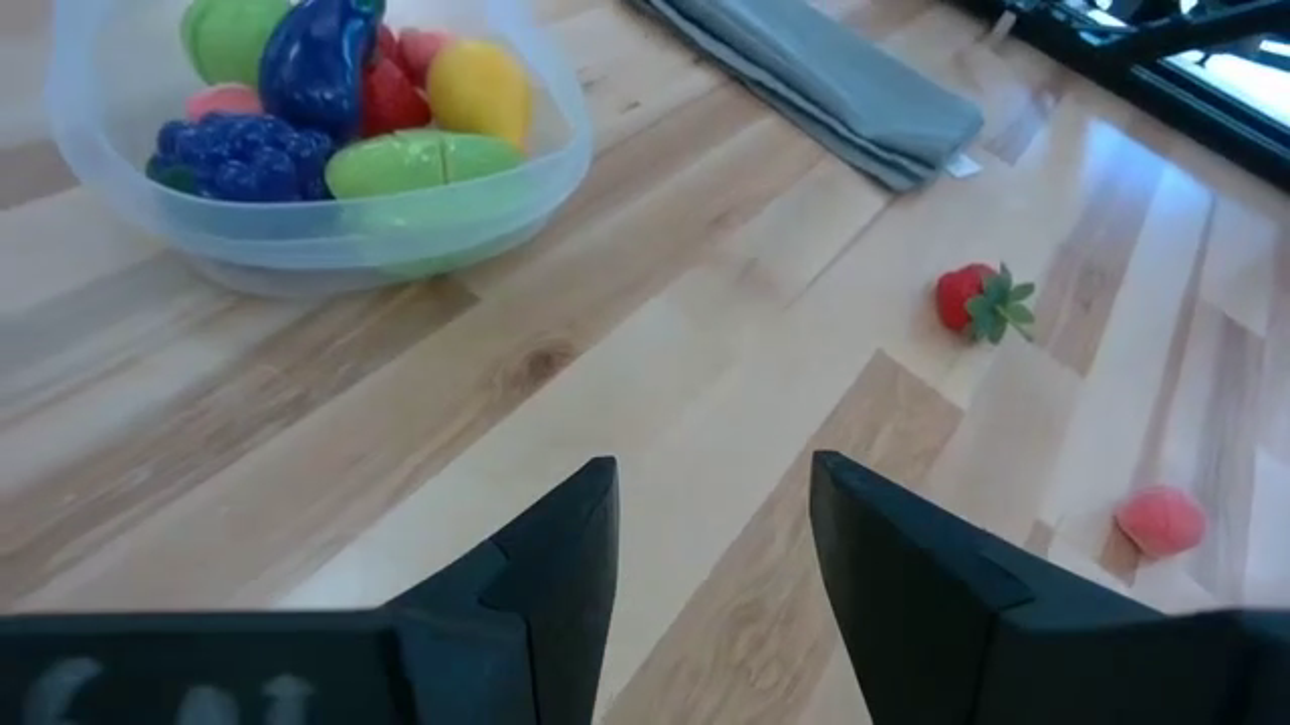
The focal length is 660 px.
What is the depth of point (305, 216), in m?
0.190
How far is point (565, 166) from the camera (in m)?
0.237
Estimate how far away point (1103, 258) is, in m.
0.390
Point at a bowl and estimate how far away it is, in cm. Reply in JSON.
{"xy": [315, 248], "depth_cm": 19.8}
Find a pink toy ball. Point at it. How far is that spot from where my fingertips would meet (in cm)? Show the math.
Where the fingertips would meet: at (712, 483), depth ≈ 11.0 cm
Pink toy ball: at (1157, 514), depth ≈ 25.9 cm
Ahead = object depth - fingertip depth = 25.9 - 11.0 = 14.9 cm
Right of the fingertips ≈ 19.3 cm
Down from the fingertips ≈ 3.9 cm
Total distance = √(ahead² + right² + down²) = √(14.9² + 19.3² + 3.9²) = 24.7 cm
